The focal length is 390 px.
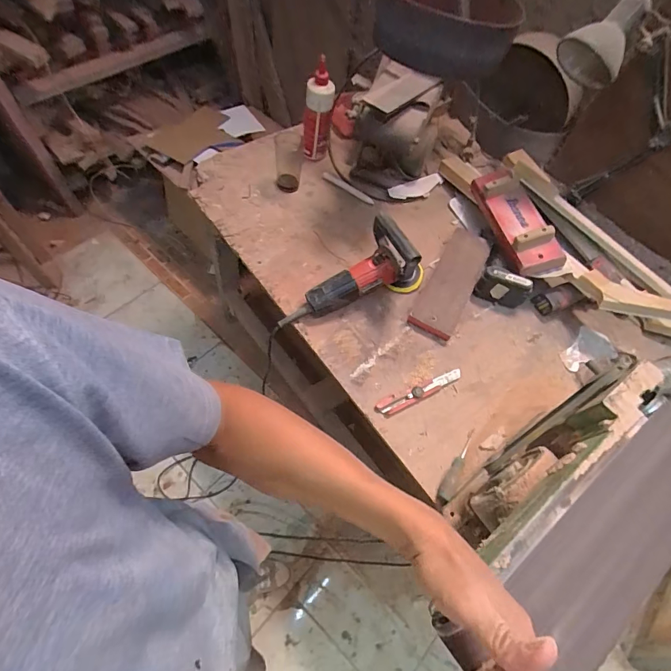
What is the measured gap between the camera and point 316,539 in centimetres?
120.0

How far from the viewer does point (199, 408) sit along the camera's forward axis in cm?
32.4

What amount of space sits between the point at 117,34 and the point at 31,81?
0.363m

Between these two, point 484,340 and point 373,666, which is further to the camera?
point 373,666

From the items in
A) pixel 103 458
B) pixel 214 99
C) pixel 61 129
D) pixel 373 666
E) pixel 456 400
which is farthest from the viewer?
pixel 214 99

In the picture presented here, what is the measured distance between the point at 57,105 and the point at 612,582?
1.930 meters

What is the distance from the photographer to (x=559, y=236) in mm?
916

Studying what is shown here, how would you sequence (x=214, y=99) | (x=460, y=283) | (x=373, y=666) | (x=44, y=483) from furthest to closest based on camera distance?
(x=214, y=99) > (x=373, y=666) > (x=460, y=283) > (x=44, y=483)

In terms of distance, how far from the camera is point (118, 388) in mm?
247

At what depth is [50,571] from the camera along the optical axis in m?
0.180

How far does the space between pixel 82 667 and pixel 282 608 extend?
1145 mm

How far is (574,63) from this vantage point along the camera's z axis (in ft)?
2.542

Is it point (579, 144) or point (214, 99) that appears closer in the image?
point (579, 144)

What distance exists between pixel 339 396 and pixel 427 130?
78.0 cm

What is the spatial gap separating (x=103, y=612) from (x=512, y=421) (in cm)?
71.4

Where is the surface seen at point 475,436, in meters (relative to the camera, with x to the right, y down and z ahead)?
(0.261, 0.189, 0.728)

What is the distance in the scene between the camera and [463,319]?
83.4cm

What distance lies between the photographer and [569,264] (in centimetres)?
81.3

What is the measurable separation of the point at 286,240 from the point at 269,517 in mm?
889

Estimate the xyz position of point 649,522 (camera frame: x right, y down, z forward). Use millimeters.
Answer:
(342, 204, 424)

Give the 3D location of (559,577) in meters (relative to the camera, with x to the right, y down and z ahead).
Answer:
(0.224, 0.242, 0.389)

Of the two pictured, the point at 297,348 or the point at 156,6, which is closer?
the point at 297,348

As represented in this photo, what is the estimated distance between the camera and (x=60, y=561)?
186mm
